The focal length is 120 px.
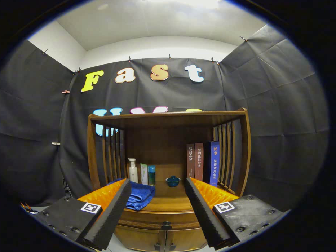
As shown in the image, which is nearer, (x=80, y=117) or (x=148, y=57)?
(x=80, y=117)

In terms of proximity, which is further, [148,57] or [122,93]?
[148,57]

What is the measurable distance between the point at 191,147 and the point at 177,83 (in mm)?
848

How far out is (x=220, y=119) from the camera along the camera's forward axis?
0.42 m

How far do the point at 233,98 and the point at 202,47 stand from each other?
1.08m

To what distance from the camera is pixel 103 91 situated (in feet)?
3.50

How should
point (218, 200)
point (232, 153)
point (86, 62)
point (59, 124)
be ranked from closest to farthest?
point (218, 200) < point (232, 153) < point (59, 124) < point (86, 62)

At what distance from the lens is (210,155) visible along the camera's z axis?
1.592 ft

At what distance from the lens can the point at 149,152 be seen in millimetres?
668

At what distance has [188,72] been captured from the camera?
1144 mm

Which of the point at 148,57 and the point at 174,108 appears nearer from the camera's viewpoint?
the point at 174,108

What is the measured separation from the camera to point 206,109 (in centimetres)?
106.2

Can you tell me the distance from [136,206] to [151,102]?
0.95 m

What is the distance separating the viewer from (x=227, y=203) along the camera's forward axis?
0.206 ft

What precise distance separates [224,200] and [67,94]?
1.60m

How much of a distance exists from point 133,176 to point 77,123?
0.93 meters

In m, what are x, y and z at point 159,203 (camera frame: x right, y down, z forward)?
(-0.025, 0.344, 0.365)

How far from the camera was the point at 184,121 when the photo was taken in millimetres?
466

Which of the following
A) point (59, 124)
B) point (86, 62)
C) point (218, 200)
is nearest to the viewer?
point (218, 200)

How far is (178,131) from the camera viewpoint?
68.1 cm

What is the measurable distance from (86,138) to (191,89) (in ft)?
3.87

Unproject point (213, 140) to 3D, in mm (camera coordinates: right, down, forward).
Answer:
(271, 98, 664)

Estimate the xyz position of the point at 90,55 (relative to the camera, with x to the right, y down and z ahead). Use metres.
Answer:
(-1.224, -1.365, 1.265)
